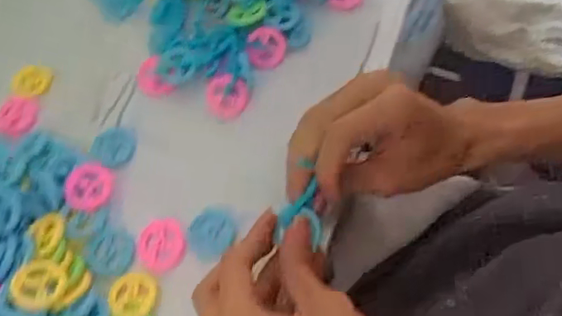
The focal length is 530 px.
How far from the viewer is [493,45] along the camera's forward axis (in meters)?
0.49

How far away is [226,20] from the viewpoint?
1.299 feet

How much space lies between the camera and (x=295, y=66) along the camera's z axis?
405 millimetres

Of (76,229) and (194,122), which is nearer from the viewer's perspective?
(76,229)

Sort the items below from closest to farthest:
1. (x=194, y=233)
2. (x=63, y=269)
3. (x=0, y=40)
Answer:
(x=63, y=269) → (x=194, y=233) → (x=0, y=40)

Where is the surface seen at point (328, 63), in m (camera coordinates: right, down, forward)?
(0.036, -0.075, 0.411)

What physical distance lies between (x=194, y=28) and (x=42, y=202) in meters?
0.16

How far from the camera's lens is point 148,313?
1.059 feet

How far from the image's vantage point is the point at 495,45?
0.49 meters

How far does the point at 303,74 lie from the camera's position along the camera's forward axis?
405 millimetres

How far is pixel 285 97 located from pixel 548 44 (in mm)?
248

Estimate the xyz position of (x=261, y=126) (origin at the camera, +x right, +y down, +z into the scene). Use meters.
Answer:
(-0.015, -0.024, 0.393)

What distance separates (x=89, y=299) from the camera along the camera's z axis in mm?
316

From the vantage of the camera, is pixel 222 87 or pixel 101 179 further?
pixel 222 87

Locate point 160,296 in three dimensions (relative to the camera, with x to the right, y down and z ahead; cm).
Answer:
(-7.3, 8.2, 32.8)

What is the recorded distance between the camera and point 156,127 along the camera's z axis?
377 millimetres

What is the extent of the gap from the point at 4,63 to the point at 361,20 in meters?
0.54

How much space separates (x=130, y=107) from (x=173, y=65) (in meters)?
0.05

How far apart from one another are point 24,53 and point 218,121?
1.562ft

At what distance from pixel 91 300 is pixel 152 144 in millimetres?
112

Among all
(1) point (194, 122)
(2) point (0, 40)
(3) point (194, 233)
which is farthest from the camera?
(2) point (0, 40)

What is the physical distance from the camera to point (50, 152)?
359mm

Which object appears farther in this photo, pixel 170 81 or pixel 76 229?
pixel 170 81
